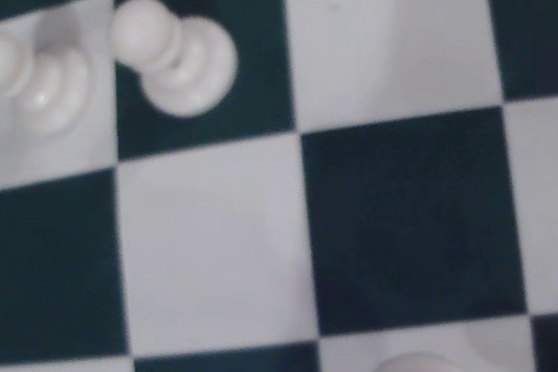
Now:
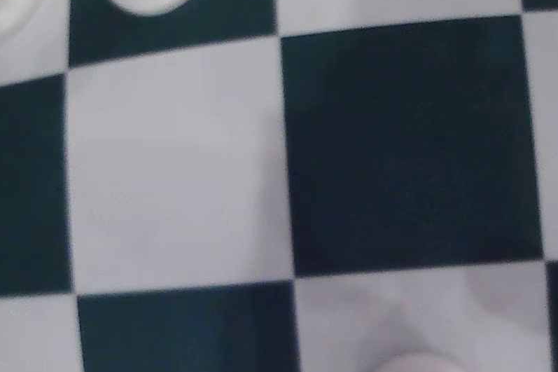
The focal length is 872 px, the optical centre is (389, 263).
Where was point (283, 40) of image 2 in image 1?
[302, 136]
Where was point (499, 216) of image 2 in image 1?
[489, 279]
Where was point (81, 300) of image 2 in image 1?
[137, 362]
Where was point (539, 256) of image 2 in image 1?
[524, 312]
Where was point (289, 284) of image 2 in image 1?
[315, 343]
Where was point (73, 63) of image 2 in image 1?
[122, 158]
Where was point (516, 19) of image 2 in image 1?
[498, 109]
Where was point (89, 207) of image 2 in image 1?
[142, 282]
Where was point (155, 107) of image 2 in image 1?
[195, 196]
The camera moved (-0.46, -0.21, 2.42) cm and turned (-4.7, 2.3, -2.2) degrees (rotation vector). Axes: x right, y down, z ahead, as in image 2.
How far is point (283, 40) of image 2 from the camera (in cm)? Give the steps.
Match in image 1: (302, 136)
Lens distortion: too large to triangulate
Depth by eye ≈ 13.0 cm
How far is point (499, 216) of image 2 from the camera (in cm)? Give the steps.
Match in image 1: (489, 279)
Lens distortion: small
With the camera's turn undone = (489, 279) rotated by (4.7, -2.3, 2.2) degrees = (454, 211)
Disparity in x = 454 - 499 = -45 px
Pixels from centre = 454 - 389 = 65 px
Depth = (focal length * move right - pixels from centre * move ahead) / disparity = (872 * (-0.46) - 65 * 2.42) / (-45) = (-401.12 - 157.3) / (-45) = -558.42 / (-45) = 12.4 cm
